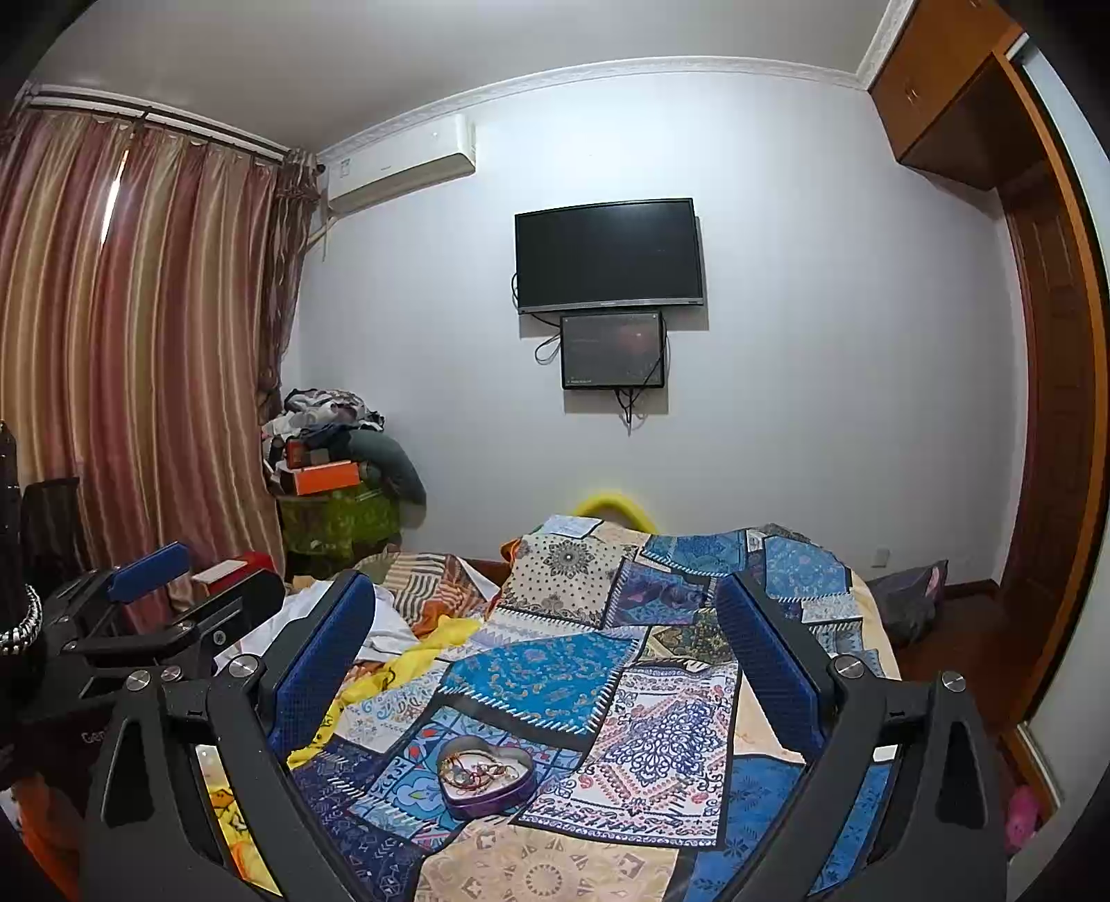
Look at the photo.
Prompt: Would you say the smaller screen at [612, 351] is wider than 900 mm? (yes/no)
Response: no

Prompt: Which of these is closer to the viewer: the smaller screen at [612, 351] or the patchwork quilt at [542, 674]?
Response: patchwork quilt

